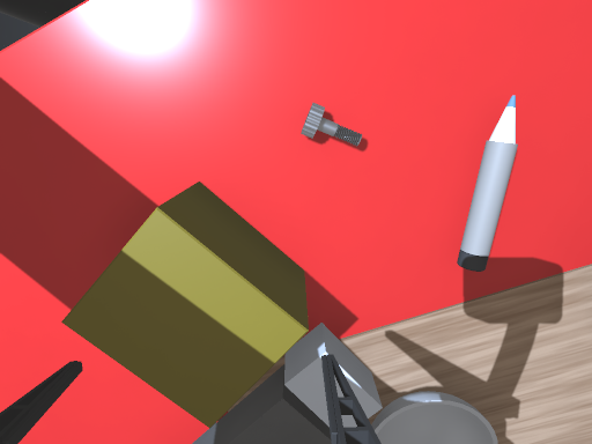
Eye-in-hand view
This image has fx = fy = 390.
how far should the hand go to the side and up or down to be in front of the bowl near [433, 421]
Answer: Right: 5.5in, then down: 4.6in.
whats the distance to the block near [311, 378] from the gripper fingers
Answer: 4.0in.
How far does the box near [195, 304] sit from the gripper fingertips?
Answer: 1.2in.
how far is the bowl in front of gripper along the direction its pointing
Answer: 4.0in.
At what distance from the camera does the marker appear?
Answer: 9.1in.
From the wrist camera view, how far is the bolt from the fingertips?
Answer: 5.6in.
